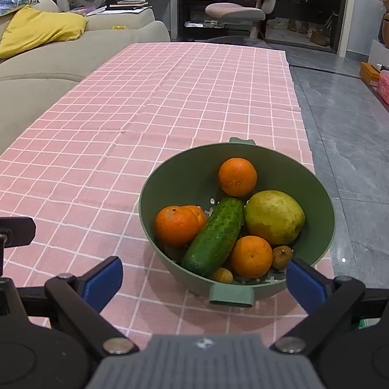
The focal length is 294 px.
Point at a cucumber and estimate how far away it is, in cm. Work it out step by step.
Location: (215, 237)
Edges: (202, 227), (232, 248)
Apparent size = sqrt((232 - 202)^2 + (248 - 227)^2) = 37 px
Real size ≈ 3.5 cm
Depth = focal length * real size / apparent size = 294 * 3.5 / 37 = 27.8 cm
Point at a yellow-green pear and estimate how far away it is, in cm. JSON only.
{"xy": [274, 216], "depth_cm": 30.2}
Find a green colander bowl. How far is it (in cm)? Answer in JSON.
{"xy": [320, 210], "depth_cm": 29.9}
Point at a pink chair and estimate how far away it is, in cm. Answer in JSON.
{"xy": [241, 8], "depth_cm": 191.9}
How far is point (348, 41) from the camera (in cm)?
243.8
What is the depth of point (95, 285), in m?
0.099
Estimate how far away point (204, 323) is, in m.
0.266
